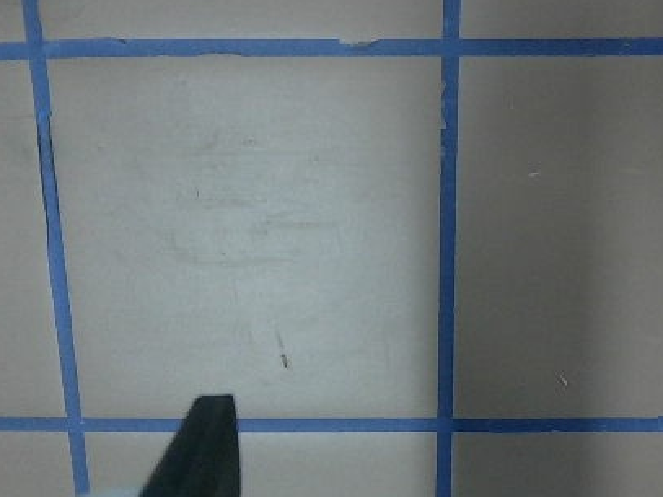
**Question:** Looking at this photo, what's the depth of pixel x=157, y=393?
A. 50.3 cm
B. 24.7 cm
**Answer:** A. 50.3 cm

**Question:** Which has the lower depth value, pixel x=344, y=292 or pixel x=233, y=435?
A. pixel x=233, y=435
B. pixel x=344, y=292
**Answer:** A. pixel x=233, y=435

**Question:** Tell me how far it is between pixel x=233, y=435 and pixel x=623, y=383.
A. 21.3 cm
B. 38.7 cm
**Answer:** B. 38.7 cm

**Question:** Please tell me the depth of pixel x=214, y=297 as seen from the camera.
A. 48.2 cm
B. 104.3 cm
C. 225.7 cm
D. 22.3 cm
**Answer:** A. 48.2 cm

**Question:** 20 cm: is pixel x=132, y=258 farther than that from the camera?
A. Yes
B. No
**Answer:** A. Yes

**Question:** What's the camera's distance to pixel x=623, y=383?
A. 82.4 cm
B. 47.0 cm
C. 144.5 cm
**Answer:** B. 47.0 cm

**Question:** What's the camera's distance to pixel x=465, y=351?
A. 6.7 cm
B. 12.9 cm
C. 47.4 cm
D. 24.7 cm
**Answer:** C. 47.4 cm

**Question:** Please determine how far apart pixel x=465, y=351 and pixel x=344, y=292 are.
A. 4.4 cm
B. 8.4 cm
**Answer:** B. 8.4 cm

